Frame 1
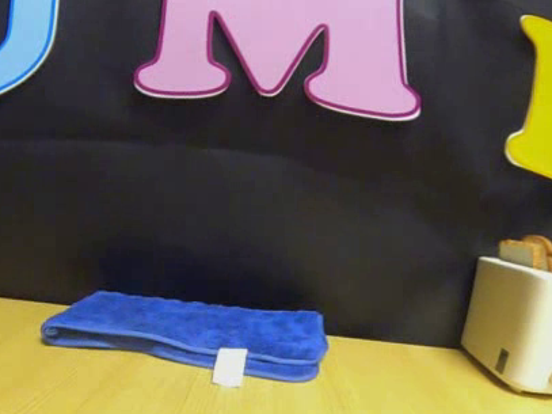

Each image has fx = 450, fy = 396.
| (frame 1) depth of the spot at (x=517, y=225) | 0.635 meters |
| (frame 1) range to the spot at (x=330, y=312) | 0.655 meters |
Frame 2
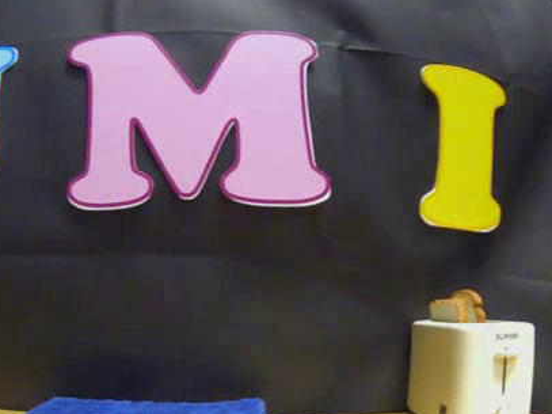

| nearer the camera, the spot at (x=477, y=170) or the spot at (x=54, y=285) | the spot at (x=54, y=285) |
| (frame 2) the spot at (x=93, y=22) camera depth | 0.623 meters |
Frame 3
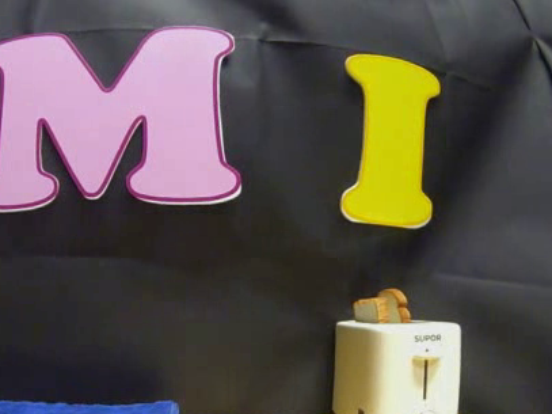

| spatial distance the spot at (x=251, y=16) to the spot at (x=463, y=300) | 0.607 meters |
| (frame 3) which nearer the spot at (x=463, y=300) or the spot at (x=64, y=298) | the spot at (x=64, y=298) |
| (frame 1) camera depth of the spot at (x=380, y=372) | 0.518 meters |
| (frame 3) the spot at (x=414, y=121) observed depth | 0.680 meters |
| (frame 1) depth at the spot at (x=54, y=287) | 0.622 meters |
